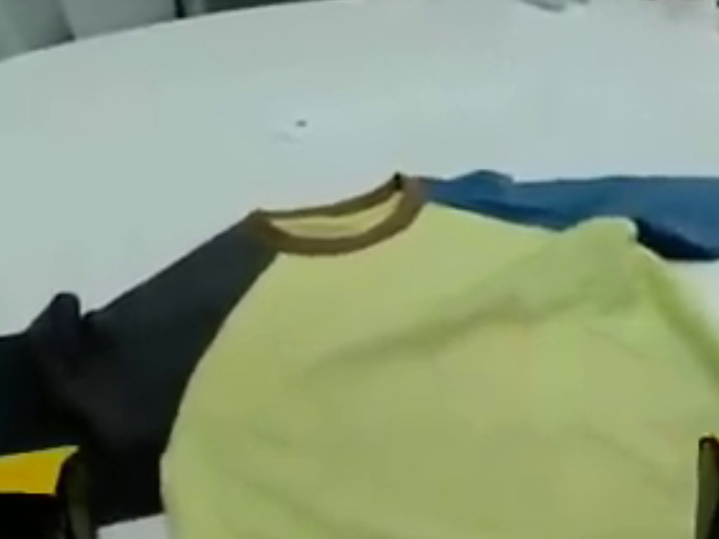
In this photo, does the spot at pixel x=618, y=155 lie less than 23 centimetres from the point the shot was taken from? No
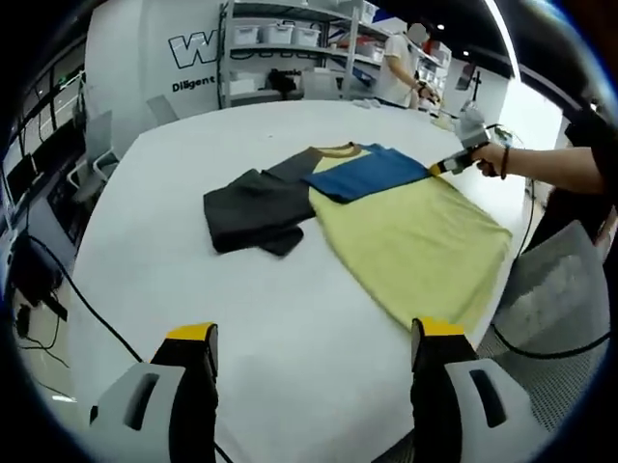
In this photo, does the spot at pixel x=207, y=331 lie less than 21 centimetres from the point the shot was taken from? Yes
